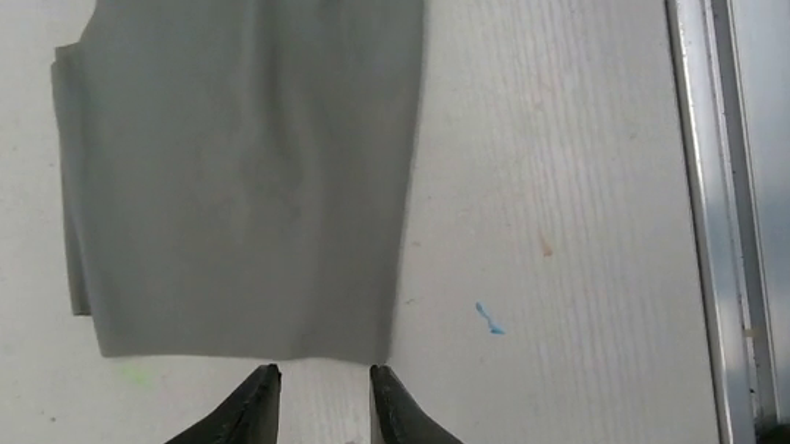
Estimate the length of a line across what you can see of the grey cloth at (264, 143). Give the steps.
Real span ≈ 16.0 cm
Opposite edges: (60, 143), (412, 143)
Span in the image = 412 - 60 = 352 px
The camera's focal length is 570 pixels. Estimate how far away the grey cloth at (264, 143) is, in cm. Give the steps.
Depth = focal length · real span / span in the image = 570 · 16.0 / 352 = 25.9 cm
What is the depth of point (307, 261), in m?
0.24
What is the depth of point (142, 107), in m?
0.25
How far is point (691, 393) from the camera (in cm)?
22.4
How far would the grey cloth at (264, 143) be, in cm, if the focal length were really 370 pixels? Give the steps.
Depth = focal length · real span / span in the image = 370 · 16.0 / 352 = 16.8 cm
